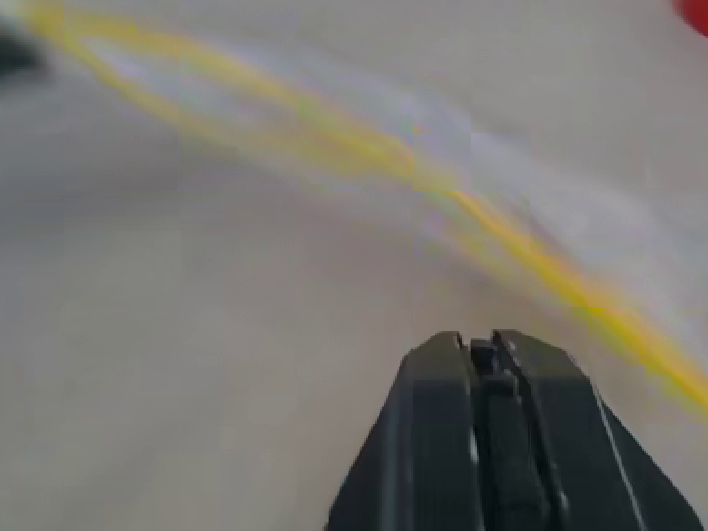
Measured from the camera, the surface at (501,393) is 2.8in away.
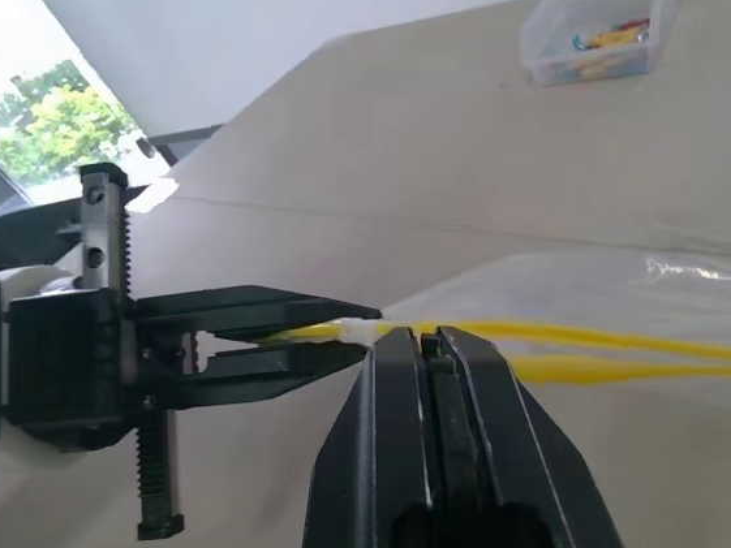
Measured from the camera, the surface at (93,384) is 5.5in away.
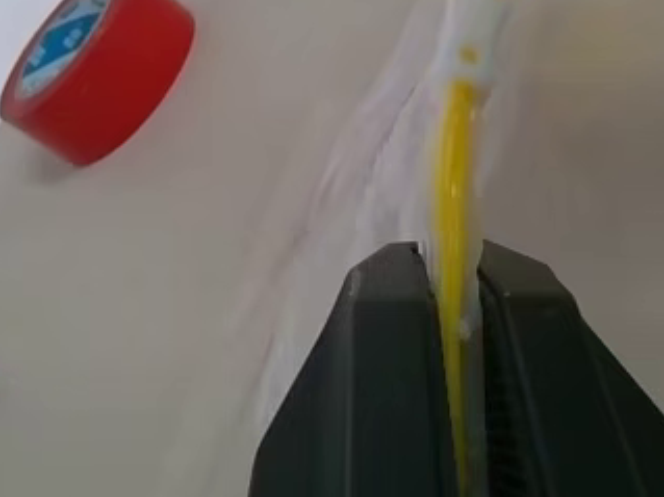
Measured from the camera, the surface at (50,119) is 17.3in away.
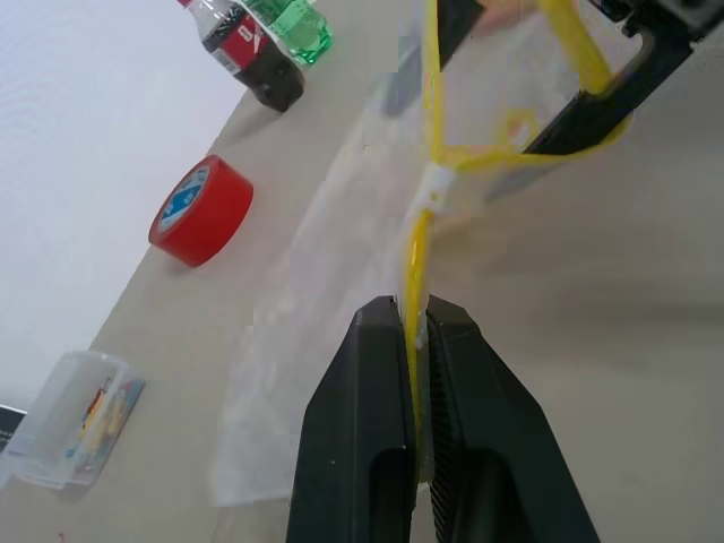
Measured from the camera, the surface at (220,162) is 18.2in away.
